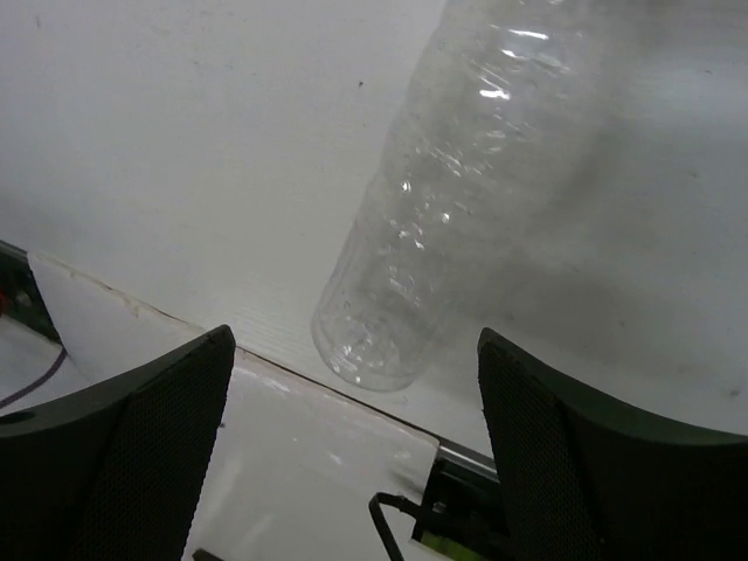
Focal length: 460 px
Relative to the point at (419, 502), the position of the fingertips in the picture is higher.
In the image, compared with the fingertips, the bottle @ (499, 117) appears higher.
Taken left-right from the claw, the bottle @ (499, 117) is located 2.3 inches right.
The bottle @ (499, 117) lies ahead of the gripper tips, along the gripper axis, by 3.7 inches.
